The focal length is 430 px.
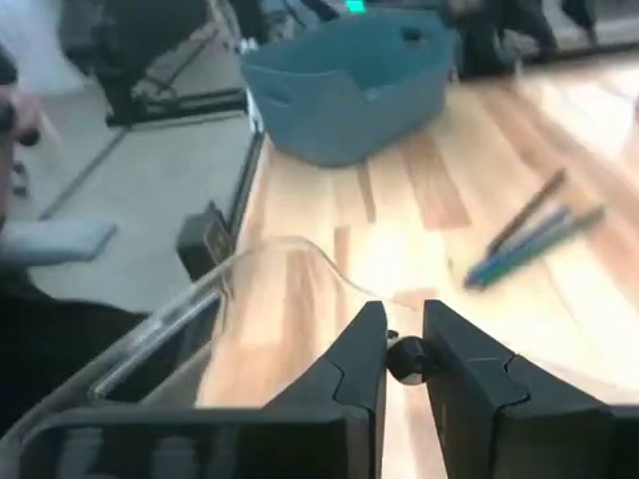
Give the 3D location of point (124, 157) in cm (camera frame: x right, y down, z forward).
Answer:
(-127.9, -54.1, 299.6)

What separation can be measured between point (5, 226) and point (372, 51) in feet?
2.161

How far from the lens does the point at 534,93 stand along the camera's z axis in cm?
65.8

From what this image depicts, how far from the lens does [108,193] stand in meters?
2.590

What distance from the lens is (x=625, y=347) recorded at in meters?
0.279

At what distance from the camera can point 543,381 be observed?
0.204 ft

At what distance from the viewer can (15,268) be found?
73.0cm

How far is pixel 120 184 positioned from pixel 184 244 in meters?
2.553

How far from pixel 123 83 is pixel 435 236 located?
2.014 ft

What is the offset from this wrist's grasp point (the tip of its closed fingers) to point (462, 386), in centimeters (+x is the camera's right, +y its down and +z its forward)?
(0.3, 0.6, -3.6)

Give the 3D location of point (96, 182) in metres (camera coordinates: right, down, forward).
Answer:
(-1.325, -0.339, 2.727)

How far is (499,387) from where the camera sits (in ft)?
0.199

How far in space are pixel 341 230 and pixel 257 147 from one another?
0.252m

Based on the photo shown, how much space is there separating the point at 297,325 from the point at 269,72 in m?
0.291

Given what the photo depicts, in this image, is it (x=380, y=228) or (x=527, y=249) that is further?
(x=380, y=228)

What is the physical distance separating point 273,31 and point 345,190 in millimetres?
358

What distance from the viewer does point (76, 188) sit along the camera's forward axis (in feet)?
8.887

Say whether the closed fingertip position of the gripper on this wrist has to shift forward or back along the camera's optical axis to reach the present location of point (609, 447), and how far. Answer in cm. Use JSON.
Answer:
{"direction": "back", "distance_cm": 7.3}

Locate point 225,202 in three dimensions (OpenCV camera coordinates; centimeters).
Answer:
(-10.7, -4.2, 51.6)

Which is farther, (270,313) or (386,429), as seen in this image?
(270,313)

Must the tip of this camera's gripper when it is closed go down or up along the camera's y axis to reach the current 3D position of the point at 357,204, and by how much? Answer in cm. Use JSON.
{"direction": "up", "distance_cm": 5.8}

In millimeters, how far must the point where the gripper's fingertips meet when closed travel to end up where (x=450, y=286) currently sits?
263

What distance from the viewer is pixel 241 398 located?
30.0cm

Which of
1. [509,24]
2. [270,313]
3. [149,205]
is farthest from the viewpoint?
[149,205]

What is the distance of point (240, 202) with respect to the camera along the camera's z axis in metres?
0.513

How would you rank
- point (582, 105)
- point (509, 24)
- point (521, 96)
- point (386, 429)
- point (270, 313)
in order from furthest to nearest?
point (521, 96) → point (582, 105) → point (509, 24) → point (270, 313) → point (386, 429)
